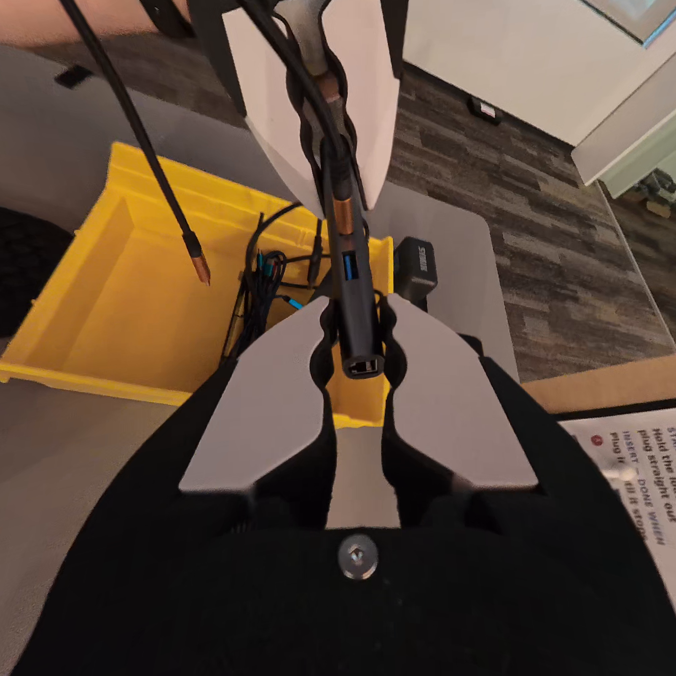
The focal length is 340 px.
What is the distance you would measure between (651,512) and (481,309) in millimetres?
375

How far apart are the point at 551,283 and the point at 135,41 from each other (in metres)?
2.384

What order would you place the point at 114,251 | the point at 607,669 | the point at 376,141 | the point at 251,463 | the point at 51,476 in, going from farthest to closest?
the point at 114,251
the point at 51,476
the point at 376,141
the point at 251,463
the point at 607,669

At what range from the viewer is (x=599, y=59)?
2.116 m

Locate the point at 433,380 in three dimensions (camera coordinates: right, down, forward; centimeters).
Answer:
(2.5, 1.1, 8.7)

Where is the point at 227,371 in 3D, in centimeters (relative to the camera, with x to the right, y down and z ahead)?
(-2.9, 0.9, 9.4)

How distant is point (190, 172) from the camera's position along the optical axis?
1.066 feet

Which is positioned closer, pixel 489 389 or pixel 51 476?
pixel 489 389

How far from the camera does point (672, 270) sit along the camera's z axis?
8.273 feet

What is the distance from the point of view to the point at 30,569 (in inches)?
10.76

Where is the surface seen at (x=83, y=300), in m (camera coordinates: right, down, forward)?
(-0.233, -0.036, 0.330)

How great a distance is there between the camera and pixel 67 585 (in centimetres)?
5.6

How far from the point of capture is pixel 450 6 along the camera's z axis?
6.381 ft

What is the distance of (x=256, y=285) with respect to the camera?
37.4 centimetres

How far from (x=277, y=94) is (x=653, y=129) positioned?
3297 millimetres

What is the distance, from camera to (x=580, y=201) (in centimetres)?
243.3

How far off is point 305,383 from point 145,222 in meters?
0.386

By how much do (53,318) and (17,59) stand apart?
0.387 metres

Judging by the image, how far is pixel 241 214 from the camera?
363mm

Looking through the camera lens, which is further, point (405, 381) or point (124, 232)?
point (124, 232)

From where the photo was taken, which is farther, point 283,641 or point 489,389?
point 489,389

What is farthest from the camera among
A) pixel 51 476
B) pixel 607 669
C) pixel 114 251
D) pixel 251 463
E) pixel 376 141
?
pixel 114 251

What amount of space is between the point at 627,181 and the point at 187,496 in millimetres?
3716
